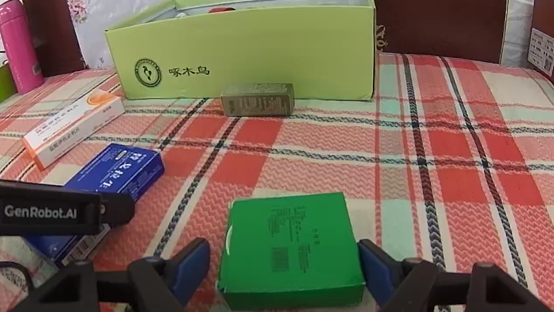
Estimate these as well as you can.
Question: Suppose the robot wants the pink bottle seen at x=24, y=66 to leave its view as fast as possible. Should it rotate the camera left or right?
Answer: right

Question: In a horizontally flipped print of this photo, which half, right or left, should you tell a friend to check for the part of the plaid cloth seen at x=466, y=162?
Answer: left

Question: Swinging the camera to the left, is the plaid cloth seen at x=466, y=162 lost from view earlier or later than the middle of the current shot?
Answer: earlier

